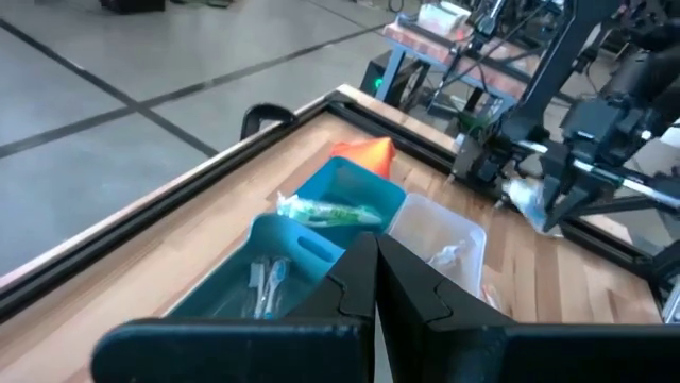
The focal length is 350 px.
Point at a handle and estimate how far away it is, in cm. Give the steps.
Pixel: (262, 112)
Edges: (242, 124), (287, 109)
Span in pixels = √((287 - 242)² + (124 - 109)²) = 47 px
True span ≈ 8.9 cm
Depth = focal length · true span / span in pixels = 350 · 8.9 / 47 = 66.3 cm
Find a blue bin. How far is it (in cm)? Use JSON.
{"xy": [343, 184], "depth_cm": 55.4}
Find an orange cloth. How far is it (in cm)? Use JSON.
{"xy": [369, 153], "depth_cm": 58.3}
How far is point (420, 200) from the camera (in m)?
0.516
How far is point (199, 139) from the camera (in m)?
1.921
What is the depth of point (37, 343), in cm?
29.6
